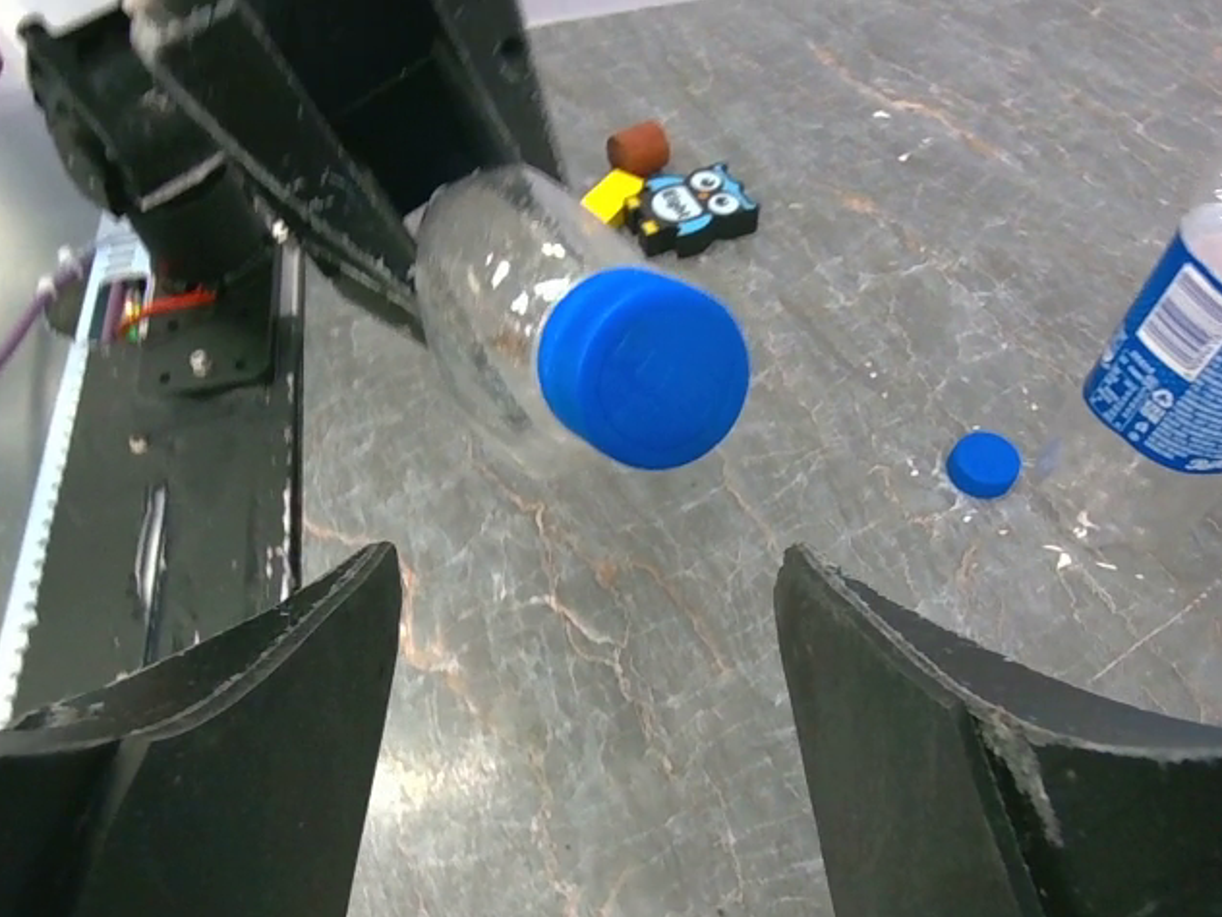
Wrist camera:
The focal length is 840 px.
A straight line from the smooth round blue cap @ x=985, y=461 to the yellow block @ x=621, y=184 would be 26.2 centimetres long.
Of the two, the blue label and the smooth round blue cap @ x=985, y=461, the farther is the smooth round blue cap.
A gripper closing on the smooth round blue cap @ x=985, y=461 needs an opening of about 3.0 centimetres.
